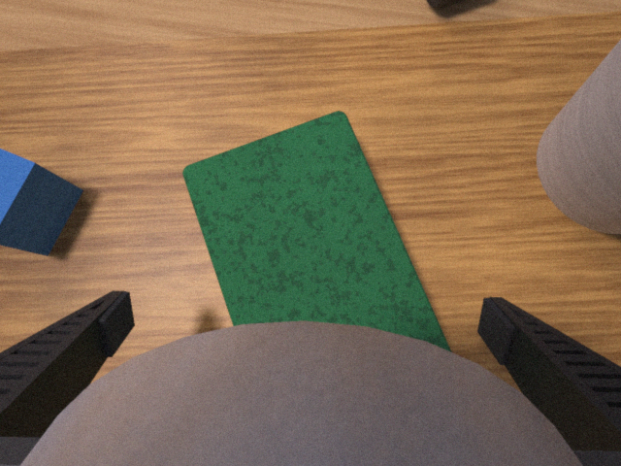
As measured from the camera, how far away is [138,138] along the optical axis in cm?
18.1

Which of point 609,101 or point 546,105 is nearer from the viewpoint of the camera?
point 609,101

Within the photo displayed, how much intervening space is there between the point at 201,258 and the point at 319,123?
0.074 m

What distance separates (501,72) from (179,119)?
0.150m

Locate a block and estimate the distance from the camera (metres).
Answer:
[0,197], 0.141 metres

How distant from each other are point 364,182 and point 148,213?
0.309 feet

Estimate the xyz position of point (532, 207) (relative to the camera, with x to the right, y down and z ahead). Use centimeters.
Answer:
(9.4, -1.1, 17.4)

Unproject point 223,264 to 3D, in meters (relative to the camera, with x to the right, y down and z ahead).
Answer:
(-0.032, 0.011, 0.144)

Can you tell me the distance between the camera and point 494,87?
18.6 cm

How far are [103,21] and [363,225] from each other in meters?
0.165

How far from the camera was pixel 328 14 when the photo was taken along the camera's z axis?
19.4 centimetres

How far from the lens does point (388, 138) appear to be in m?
0.181

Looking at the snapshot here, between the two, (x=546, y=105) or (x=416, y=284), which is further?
(x=546, y=105)

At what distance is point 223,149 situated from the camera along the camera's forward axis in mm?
180

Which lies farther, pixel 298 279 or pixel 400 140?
pixel 400 140

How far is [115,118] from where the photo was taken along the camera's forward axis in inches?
7.19

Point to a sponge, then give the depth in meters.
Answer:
[308, 234], 0.146 meters

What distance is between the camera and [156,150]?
179mm

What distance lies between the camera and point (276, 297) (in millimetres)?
142
